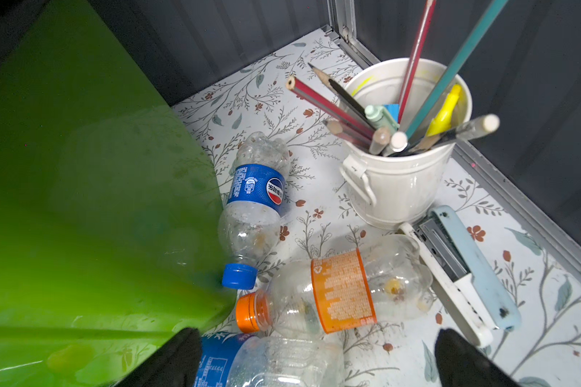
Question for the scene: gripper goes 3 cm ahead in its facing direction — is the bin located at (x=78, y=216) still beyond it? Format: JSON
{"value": true}

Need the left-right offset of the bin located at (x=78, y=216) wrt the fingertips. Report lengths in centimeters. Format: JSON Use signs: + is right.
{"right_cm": -11.7}

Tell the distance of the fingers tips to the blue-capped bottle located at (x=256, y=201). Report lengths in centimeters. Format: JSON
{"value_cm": 16.6}

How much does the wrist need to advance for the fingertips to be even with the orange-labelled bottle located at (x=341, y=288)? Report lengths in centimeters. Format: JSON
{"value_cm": 7.3}

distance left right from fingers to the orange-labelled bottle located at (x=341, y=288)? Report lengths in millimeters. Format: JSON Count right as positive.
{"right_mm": 18}

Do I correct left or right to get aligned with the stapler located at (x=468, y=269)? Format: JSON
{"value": "right"}

